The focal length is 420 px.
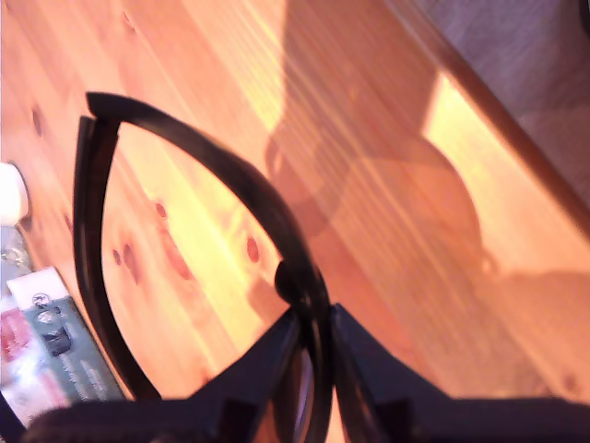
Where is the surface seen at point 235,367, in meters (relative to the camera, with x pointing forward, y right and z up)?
(0.092, -0.014, -0.031)

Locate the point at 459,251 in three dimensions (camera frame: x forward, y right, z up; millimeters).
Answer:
(169, 64, -10)

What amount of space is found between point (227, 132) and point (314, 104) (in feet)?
0.227

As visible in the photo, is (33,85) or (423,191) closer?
(423,191)

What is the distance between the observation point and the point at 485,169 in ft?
0.506

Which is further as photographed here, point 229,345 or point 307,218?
point 229,345

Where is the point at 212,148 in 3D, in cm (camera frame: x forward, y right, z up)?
(10.4, -2.2, 2.0)

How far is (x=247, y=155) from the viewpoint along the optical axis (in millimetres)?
239

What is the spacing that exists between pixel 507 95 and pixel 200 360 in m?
0.294

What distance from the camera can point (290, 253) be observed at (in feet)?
0.349

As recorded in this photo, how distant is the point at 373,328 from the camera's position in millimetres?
210

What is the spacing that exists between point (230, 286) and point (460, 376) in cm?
15.8

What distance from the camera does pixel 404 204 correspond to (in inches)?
7.09

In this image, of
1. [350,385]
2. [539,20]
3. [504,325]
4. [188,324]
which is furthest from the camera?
[188,324]

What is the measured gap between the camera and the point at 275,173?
0.228 m

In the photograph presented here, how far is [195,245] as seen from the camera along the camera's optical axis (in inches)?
11.85

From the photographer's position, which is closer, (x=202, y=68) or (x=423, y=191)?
(x=423, y=191)

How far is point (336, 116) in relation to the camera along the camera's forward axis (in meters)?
0.191

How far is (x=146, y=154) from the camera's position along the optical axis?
0.313 metres

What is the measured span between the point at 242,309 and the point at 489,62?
0.207 m

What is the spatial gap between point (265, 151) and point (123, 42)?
0.497 feet

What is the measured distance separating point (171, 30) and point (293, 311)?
21.0 centimetres

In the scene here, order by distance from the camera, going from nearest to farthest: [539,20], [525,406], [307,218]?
[525,406] < [539,20] < [307,218]
